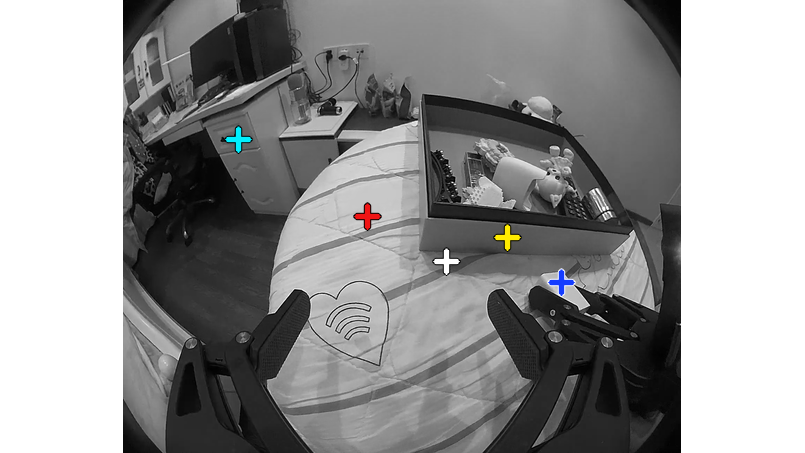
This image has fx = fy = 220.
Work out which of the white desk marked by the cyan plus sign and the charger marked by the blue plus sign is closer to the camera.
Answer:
The charger
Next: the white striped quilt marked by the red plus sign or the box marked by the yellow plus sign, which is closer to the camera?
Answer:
The box
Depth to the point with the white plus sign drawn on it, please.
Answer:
7.2 in
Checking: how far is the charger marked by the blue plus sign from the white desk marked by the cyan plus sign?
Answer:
42.7 in
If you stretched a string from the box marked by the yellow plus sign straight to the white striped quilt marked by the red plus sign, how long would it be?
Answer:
5.2 in
